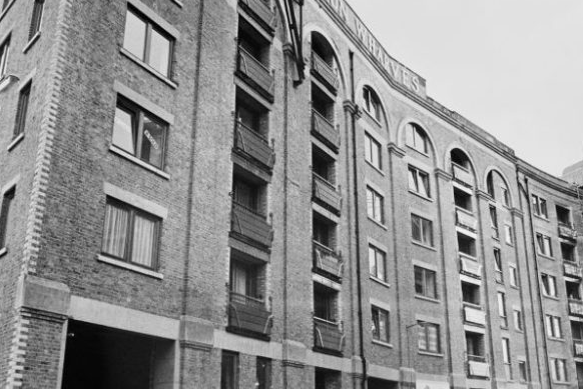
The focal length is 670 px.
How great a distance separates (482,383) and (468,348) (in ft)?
6.72

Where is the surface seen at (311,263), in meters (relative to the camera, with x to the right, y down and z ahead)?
(0.76, 2.63, 25.35)

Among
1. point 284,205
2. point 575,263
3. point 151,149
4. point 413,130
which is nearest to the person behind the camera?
point 151,149

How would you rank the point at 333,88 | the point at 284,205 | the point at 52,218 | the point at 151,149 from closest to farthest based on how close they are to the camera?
the point at 52,218
the point at 151,149
the point at 284,205
the point at 333,88

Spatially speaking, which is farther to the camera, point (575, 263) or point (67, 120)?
point (575, 263)

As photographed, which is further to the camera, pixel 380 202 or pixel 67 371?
pixel 380 202

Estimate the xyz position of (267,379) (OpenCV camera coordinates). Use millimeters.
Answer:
(-740, 5949, 21477)

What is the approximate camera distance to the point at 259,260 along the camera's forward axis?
73.8 feet

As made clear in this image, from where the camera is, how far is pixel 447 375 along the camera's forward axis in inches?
1324

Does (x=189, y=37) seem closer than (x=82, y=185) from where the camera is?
No

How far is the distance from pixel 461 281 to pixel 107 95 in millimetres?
25634

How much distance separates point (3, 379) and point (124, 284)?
3677 mm

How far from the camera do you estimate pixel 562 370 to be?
4480 centimetres

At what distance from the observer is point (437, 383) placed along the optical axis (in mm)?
32422

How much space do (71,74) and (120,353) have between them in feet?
27.0

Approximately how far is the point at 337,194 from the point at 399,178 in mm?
7147

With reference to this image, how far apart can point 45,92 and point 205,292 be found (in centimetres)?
697

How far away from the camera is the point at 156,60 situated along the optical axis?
66.4 ft

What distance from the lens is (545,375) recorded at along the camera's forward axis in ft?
139

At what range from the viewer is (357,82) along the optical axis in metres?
33.3

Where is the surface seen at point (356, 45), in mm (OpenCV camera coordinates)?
(3330, -7650, 34060)

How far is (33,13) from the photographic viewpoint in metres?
19.9

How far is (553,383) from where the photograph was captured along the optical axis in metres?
43.2
